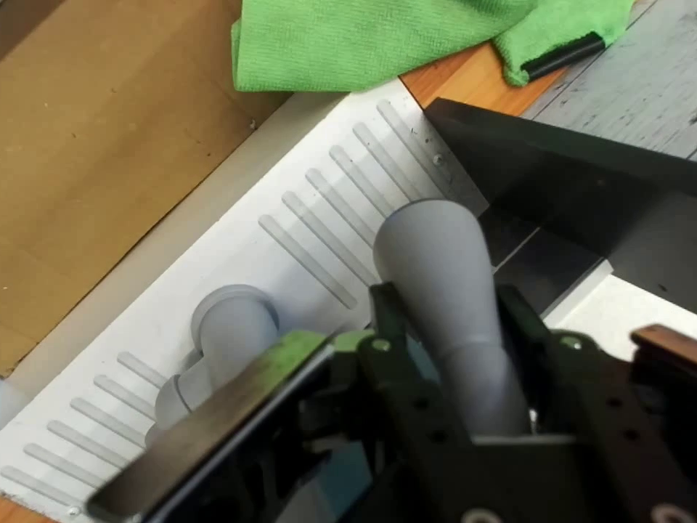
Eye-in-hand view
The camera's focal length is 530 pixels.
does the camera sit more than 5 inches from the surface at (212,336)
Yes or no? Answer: Yes
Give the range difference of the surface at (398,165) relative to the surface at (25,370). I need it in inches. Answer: -1.8
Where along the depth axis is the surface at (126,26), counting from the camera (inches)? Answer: 12.8
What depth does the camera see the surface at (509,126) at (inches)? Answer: 9.5
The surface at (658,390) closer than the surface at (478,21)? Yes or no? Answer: Yes
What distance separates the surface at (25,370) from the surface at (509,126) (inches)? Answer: 13.3
